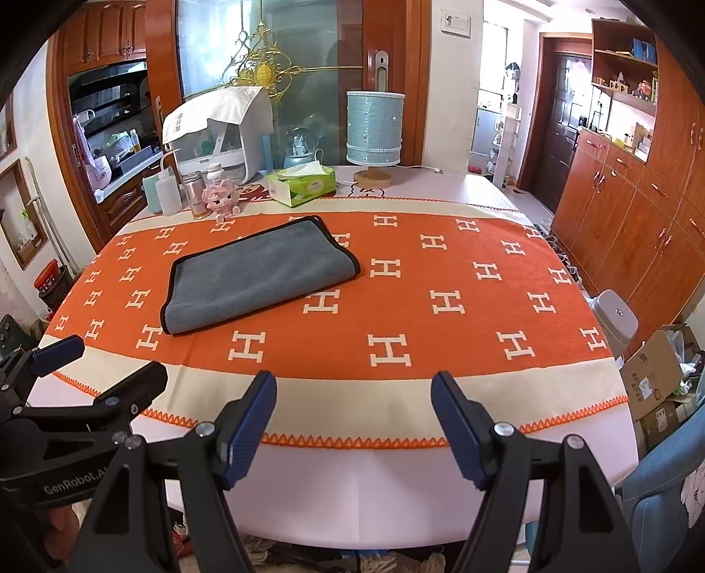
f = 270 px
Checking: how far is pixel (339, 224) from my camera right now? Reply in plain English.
Relative to the camera, pixel (339, 224) sits at a depth of 504 millimetres.
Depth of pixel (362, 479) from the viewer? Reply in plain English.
The picture puts pixel (362, 479) at a depth of 212 millimetres.
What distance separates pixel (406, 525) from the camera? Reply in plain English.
From the viewpoint of this photo, pixel (406, 525) is 179 millimetres away.
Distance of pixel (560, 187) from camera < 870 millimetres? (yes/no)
no
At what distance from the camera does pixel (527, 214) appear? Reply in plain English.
Pixel (527, 214) is at a depth of 2180 millimetres.
